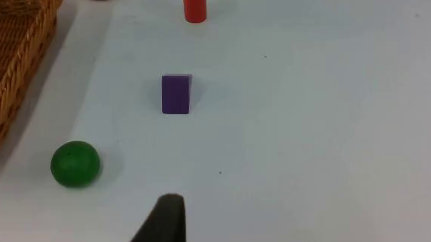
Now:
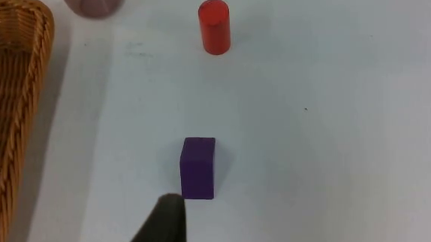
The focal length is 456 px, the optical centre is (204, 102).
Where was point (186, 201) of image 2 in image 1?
[166, 115]
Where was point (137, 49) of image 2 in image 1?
[131, 20]
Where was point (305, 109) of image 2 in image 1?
[266, 58]
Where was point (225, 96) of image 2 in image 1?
[201, 49]
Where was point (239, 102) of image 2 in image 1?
[212, 53]
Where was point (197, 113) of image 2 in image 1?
[178, 59]
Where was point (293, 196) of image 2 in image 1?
[254, 112]
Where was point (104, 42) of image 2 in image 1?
[105, 15]
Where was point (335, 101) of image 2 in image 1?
[289, 52]
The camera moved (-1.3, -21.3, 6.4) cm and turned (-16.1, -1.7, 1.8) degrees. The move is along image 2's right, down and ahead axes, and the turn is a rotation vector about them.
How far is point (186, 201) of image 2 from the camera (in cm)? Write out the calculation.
In image 1: (166, 115)
Lens distortion: small
Without the rotation = (166, 115) rotated by (16.1, 1.7, -1.8) degrees = (177, -14)
Parallax in y = -14 − 201 = -215 px
Pixels from centre = -14 − 102 = -116 px
Depth = (focal length × move down − pixels from centre × move ahead) / parallax = (456 × (-21.3) − (-116) × 6.4) / (-215) = (-9712.8 − (-742.4)) / (-215) = -8970.4 / (-215) = 41.7 cm
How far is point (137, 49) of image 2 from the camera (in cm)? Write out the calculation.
In image 1: (131, 20)
Lens distortion: small
Without the rotation = (131, 20) rotated by (16.1, 1.7, -1.8) degrees = (134, -120)
Parallax in y = -120 − 49 = -169 px
Pixels from centre = -120 − 102 = -222 px
Depth = (focal length × move down − pixels from centre × move ahead) / parallax = (456 × (-21.3) − (-222) × 6.4) / (-169) = (-9712.8 − (-1420.8)) / (-169) = -8292 / (-169) = 49.1 cm
